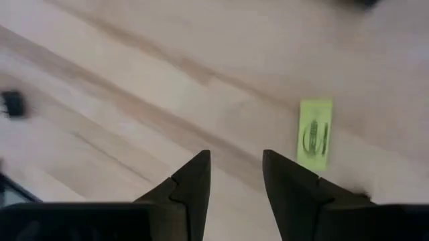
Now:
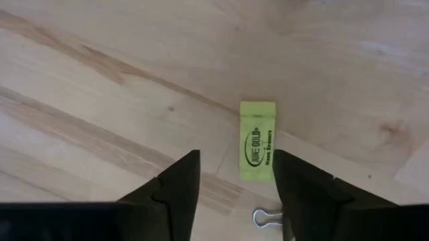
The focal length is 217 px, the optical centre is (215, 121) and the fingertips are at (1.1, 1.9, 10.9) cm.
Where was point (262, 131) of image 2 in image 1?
[320, 123]
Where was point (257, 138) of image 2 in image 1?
[314, 129]
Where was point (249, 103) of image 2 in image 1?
[309, 101]
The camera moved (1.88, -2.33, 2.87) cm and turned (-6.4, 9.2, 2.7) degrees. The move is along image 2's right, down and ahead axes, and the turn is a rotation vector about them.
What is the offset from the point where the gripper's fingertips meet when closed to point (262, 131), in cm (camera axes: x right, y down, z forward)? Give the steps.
Same point in image 1: (320, 123)
Lens distortion: small
Corrected for the turn = (320, 123) rotated by (6.4, -9.2, -2.7) degrees = (280, 95)
Disparity in y = 95 - 131 = -36 px
Pixels from centre = 95 - 121 = -26 px
Depth = (focal length × move down - pixels from centre × move ahead) / disparity = (217 × (-2.33) - (-26) × 2.87) / (-36) = (-505.61 - (-74.62)) / (-36) = -430.99 / (-36) = 12.0 cm
Right of the camera = (x - centre x) × depth / focal length = (262 - 215) × 12.0 / 217 = 2.6 cm
Down from the camera = (y - centre y) × depth / focal length = (131 - 121) × 12.0 / 217 = 0.6 cm
From the fingertips = (right, down, depth) - fingertips = (2.6, 0.6, 12.0) - (1.1, 1.9, 10.9) = (1.5, -1.3, 1.1) cm
Between the fingers? maybe
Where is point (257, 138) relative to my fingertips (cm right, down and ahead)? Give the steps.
Same point in image 1: (314, 129)
Lens distortion: small
Corrected for the turn = (314, 129) rotated by (6.4, -9.2, -2.7) degrees = (274, 101)
Disparity in y = 101 - 138 = -37 px
Pixels from centre = 101 - 121 = -20 px
Depth = (focal length × move down - pixels from centre × move ahead) / disparity = (217 × (-2.33) - (-20) × 2.87) / (-37) = (-505.61 - (-57.4)) / (-37) = -448.21 / (-37) = 12.1 cm
Right of the camera = (x - centre x) × depth / focal length = (257 - 215) × 12.1 / 217 = 2.3 cm
Down from the camera = (y - centre y) × depth / focal length = (138 - 121) × 12.1 / 217 = 0.9 cm
From the fingertips = (right, down, depth) - fingertips = (2.3, 0.9, 12.1) - (1.1, 1.9, 10.9) = (1.2, -1.0, 1.2) cm
Between the fingers? maybe
